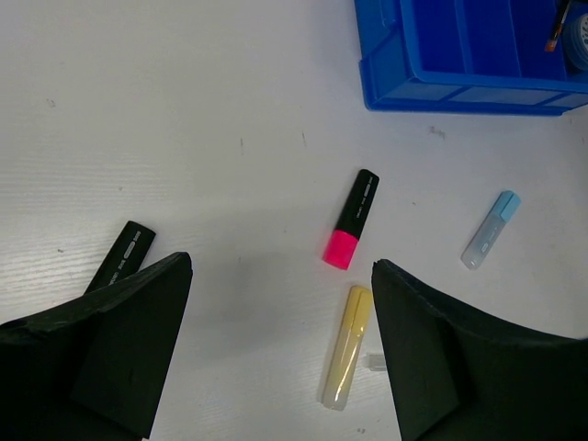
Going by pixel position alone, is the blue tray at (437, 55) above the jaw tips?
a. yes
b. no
a
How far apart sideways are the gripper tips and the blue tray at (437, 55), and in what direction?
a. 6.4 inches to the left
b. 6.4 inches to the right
b
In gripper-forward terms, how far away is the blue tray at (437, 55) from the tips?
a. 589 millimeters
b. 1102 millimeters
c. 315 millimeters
c
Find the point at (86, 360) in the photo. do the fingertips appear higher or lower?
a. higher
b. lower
a
